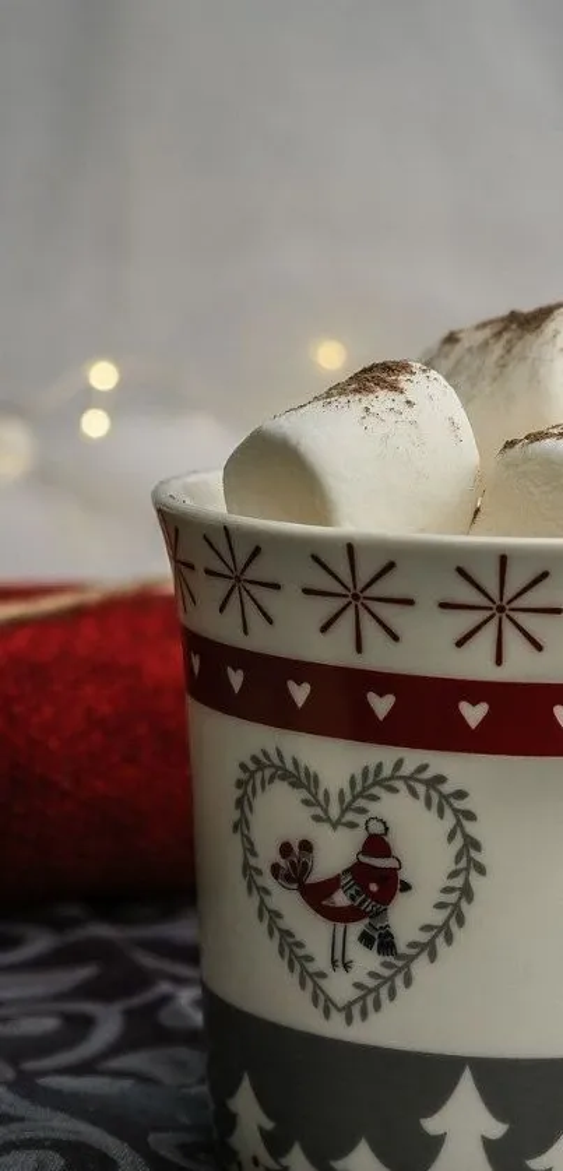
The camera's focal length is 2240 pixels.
- Where along the depth axis is the marshmallow @ [363, 457], counting from the camera? In centimetres, please.
- Approximately 30.9 centimeters.
- Work out how long the marshmallow @ [363, 457] is. In centimetres, please.
- Estimated 3.5 centimeters.
